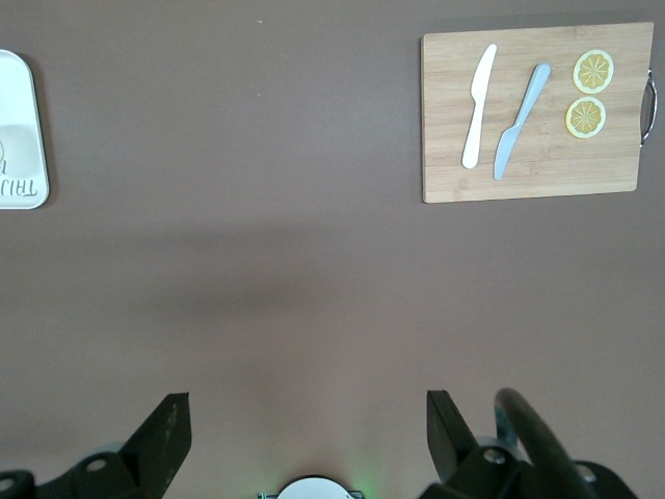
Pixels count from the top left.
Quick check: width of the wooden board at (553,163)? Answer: 12.8 inches
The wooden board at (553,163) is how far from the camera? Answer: 23.8 inches
